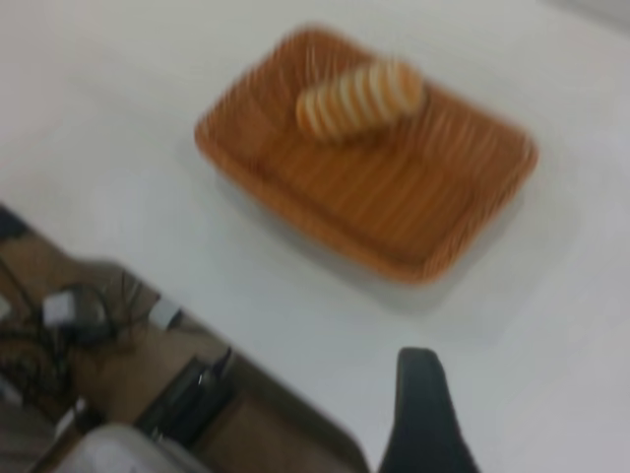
1. Next: the point at x=18, y=139 or the point at x=601, y=344, which is closer to the camera?
the point at x=601, y=344
2. what depth is the point at x=27, y=288 at
around 157.7 centimetres
3. Please identify which of the point at x=556, y=47 and the point at x=473, y=151 is nearest the camera.
the point at x=473, y=151
